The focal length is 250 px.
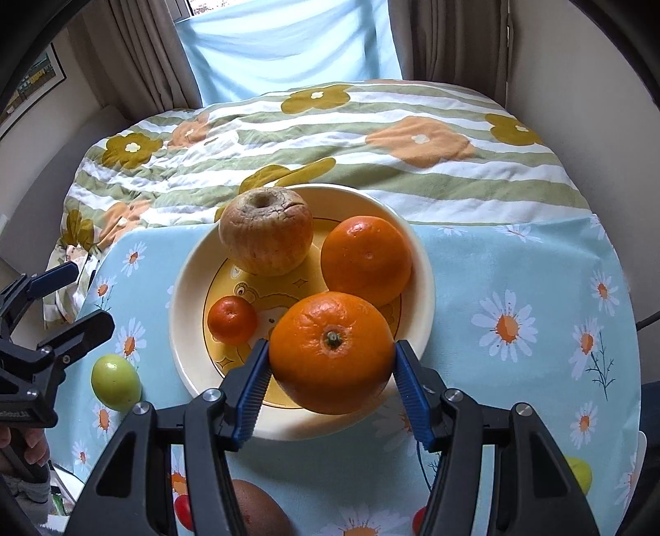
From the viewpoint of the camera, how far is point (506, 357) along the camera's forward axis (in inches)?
5.96

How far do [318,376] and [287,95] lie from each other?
3.546 feet

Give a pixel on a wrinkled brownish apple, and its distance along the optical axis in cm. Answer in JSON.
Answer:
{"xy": [265, 230], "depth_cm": 15.6}

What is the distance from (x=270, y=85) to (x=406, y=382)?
153.7 cm

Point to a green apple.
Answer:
[116,383]

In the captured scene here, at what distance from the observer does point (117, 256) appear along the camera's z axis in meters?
0.28

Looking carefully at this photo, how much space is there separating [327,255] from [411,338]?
0.07 m

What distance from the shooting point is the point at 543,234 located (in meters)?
0.21

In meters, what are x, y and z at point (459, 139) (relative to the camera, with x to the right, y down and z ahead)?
(0.349, -0.386, 0.545)

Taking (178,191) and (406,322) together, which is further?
(178,191)

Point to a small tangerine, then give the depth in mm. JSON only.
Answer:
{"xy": [232, 320], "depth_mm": 163}

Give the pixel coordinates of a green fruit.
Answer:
(579,474)

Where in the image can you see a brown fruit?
[257,509]

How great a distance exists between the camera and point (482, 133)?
56.6 centimetres

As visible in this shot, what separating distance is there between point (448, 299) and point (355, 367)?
0.407ft

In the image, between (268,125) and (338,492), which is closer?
(338,492)

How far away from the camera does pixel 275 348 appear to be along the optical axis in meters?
0.10

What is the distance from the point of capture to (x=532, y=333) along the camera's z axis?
0.15 m

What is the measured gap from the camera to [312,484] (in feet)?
0.44

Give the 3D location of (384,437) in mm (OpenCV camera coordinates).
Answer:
(36, 104, 143)

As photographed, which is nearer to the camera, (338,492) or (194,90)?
(338,492)

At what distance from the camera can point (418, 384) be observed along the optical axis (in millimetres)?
79
